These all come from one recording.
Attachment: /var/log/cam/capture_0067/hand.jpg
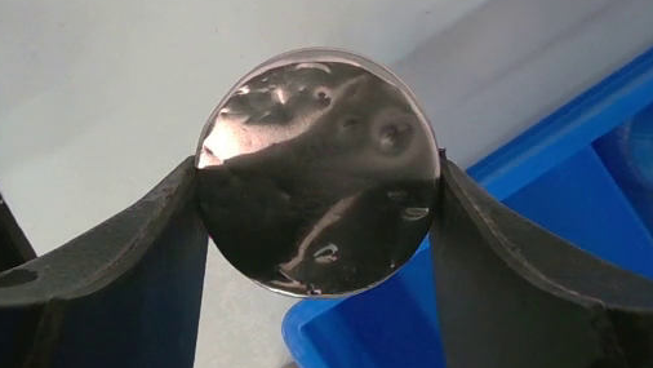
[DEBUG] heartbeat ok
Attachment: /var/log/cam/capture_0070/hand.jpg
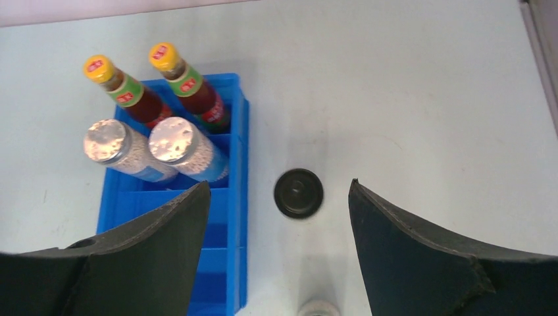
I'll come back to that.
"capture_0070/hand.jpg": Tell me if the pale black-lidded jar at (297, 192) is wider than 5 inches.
nope

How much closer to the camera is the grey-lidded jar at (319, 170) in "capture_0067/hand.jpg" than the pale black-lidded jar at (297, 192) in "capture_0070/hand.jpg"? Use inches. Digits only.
8.5

